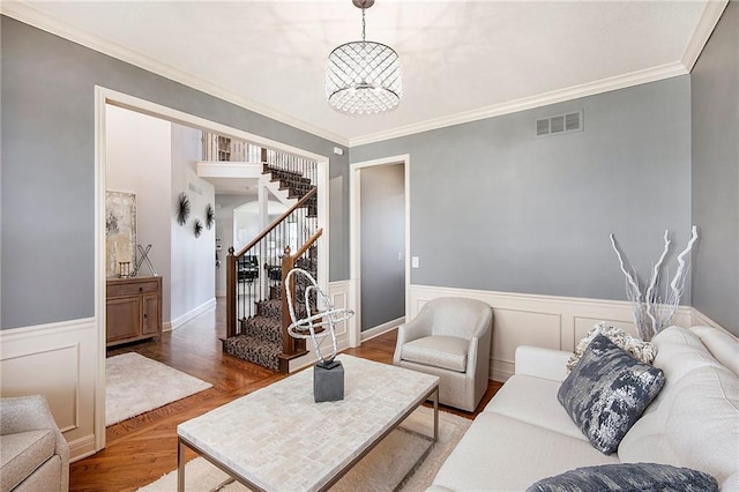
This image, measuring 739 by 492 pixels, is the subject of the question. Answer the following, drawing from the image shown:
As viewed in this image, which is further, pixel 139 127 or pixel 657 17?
pixel 139 127

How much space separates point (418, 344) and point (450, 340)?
0.31 m

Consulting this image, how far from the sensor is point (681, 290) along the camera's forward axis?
2.52m

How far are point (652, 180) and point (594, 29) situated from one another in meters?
1.32

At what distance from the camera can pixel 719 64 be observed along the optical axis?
1.94 metres

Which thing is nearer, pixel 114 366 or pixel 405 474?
pixel 405 474

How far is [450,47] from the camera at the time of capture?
231 centimetres

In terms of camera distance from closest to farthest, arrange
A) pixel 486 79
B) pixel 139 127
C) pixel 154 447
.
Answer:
pixel 154 447 → pixel 486 79 → pixel 139 127

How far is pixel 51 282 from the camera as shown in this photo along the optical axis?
2.05 meters

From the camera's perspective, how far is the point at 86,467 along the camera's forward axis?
2.05 metres

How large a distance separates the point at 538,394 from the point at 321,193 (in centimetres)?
311

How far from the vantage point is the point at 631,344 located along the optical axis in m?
1.73

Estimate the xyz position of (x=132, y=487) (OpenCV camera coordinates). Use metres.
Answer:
(-1.32, 1.34, 1.85)

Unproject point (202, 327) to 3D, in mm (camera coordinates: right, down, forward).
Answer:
(-2726, 1330, 5438)

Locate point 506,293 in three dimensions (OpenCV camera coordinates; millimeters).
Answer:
(1369, 479, 3330)

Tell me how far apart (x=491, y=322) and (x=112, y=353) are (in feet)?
14.5

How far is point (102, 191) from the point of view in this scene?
226 centimetres

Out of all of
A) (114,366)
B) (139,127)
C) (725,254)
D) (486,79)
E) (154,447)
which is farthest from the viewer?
(139,127)

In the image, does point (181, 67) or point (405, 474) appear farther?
point (181, 67)

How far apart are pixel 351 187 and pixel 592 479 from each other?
13.0 ft

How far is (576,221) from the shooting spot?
9.83 ft

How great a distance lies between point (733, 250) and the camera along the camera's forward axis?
173 centimetres

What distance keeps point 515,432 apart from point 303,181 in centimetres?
587
